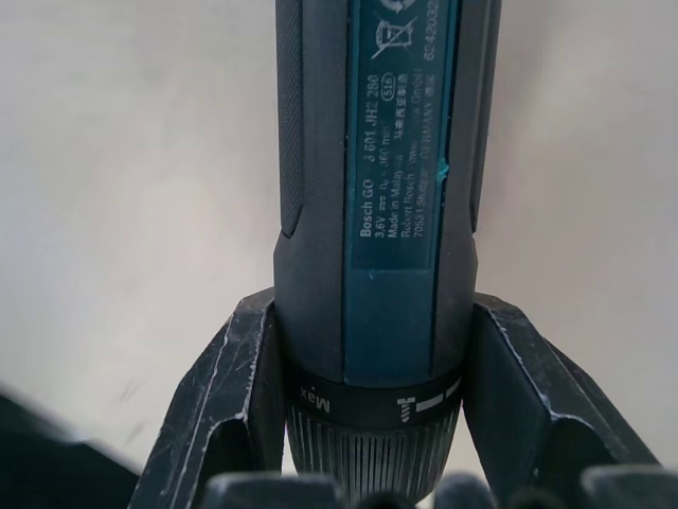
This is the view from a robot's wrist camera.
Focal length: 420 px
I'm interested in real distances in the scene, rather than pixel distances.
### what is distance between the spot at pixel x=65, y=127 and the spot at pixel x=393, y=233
It comes to 9.1 cm.

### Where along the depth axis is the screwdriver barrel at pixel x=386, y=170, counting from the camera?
Roughly 6.2 cm from the viewpoint.

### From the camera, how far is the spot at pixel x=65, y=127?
I'd say 10.3 cm.

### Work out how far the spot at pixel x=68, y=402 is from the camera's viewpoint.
It's 13.0 cm away.

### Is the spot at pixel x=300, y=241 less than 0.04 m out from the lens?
no

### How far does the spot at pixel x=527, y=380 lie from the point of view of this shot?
Roughly 6.3 cm.

